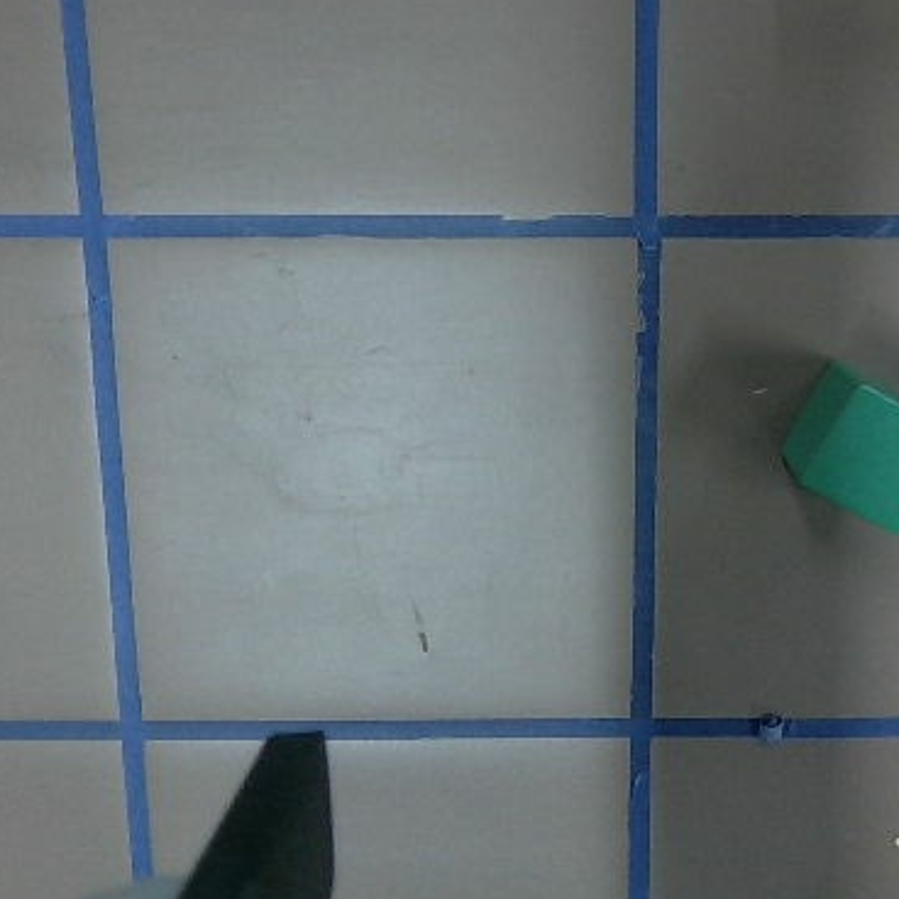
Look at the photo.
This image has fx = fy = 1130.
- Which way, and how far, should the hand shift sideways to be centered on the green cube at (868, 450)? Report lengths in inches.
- right by 4.0 inches
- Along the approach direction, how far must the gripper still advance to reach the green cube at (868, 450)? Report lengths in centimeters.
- about 29.9 centimeters
